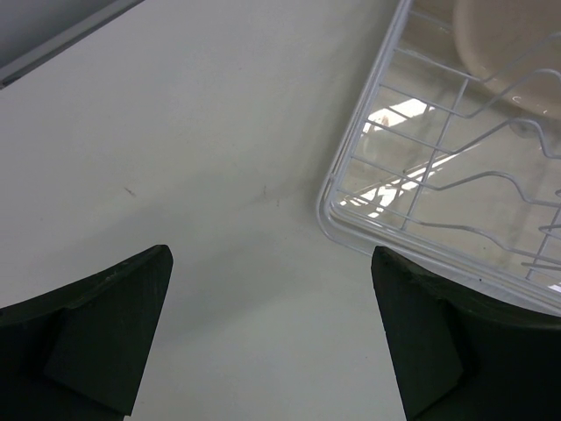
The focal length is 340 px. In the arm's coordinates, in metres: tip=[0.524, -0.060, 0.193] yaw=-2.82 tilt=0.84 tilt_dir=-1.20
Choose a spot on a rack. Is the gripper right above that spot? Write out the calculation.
Rack: pixel (388, 193)
Spot straight below the gripper: (287, 223)
Offset right in the image ≈ 0.090 m
Offset up in the image ≈ 0.028 m
Image right, in the arm's axes = (cos(yaw), sin(yaw)) = (cos(-2.82), sin(-2.82)) = (-0.949, -0.316)
Image up, in the arm's axes = (-sin(yaw), cos(yaw)) = (0.316, -0.949)
Move = offset right × image right + offset up × image up = 0.090 × (-0.949, -0.316) + 0.028 × (0.316, -0.949) = (-0.077, -0.055) m
New position = tip + move = (0.524, -0.060) + (-0.077, -0.055) = (0.447, -0.115) m
Length of the move = √((-0.077)² + (-0.055)²) = 0.095 m
Lined up (within 0.02 m)? 0.095 ≥ 0.02, so no
